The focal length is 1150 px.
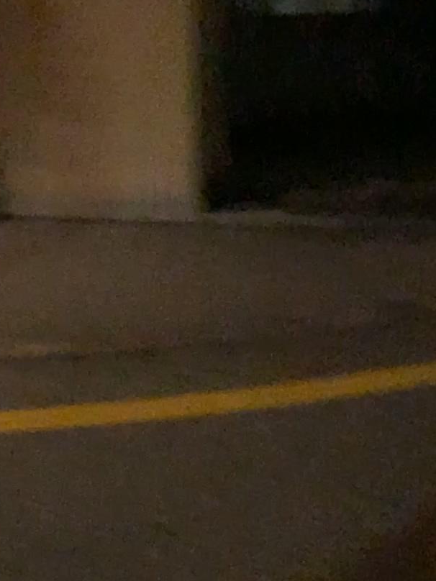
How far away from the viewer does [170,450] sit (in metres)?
3.38

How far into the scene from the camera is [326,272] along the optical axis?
16.4 ft

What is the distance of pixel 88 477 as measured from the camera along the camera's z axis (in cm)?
319

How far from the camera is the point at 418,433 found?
3530mm

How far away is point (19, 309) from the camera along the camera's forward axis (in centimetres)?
446

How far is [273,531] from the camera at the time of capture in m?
2.95

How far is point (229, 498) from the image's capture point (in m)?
3.10
